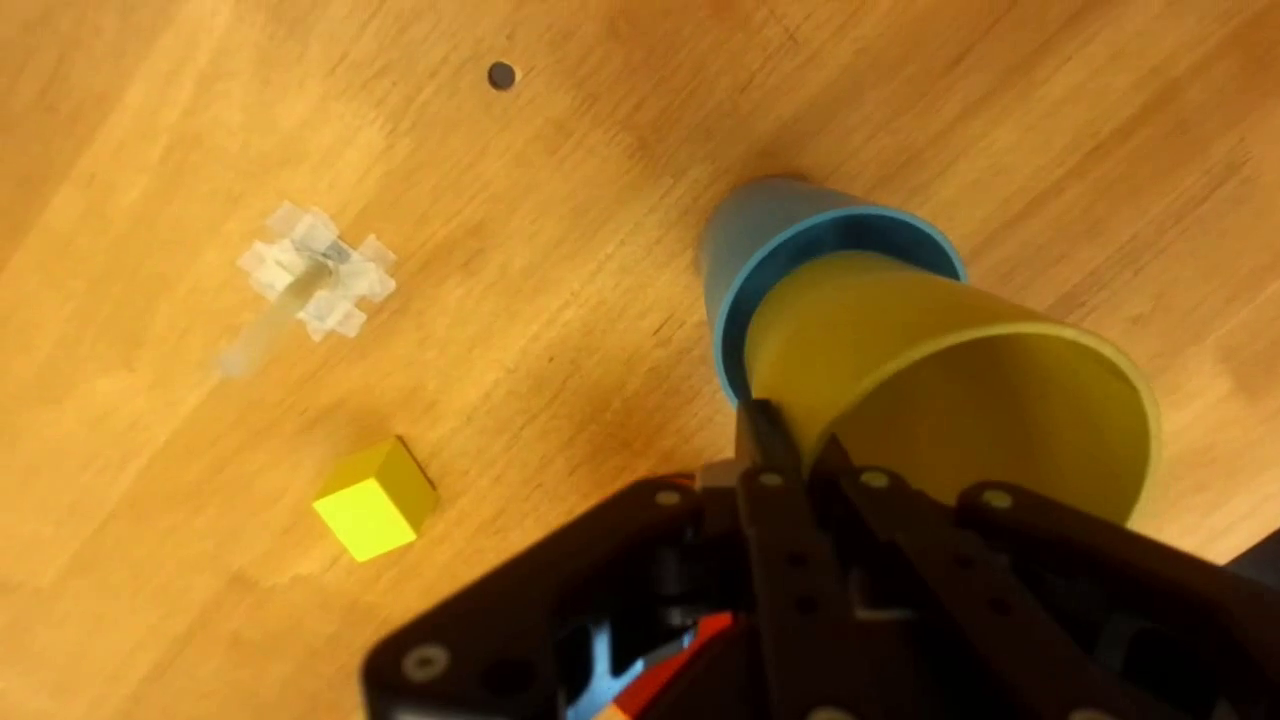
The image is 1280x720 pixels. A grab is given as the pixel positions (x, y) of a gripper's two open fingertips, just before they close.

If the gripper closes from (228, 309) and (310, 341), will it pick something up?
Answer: Yes

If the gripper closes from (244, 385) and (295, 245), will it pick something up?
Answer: Yes

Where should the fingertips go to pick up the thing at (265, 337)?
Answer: [[213, 310], [317, 355]]

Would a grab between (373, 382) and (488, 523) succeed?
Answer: No

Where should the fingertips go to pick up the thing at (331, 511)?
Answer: [[301, 523], [464, 451]]

